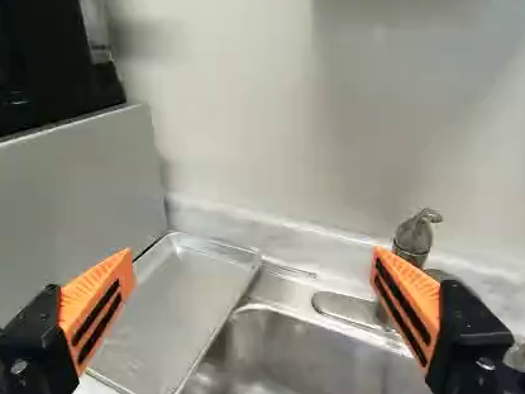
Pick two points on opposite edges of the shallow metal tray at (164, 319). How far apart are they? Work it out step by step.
True size ~ 31.8 cm
Endpoints: (121, 391), (212, 240)
Size in the image = sqrt((212 - 121)**2 + (391 - 240)**2) = 176 px
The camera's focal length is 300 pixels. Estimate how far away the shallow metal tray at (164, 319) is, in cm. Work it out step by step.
Depth = focal length * true size / size in the image = 300 * 31.8 / 176 = 54.2 cm
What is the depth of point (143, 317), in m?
0.52
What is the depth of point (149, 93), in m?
0.64
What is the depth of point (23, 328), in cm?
11.1
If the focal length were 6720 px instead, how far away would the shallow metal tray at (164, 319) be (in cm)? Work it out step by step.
Depth = focal length * true size / size in the image = 6720 * 31.8 / 176 = 1214.2 cm
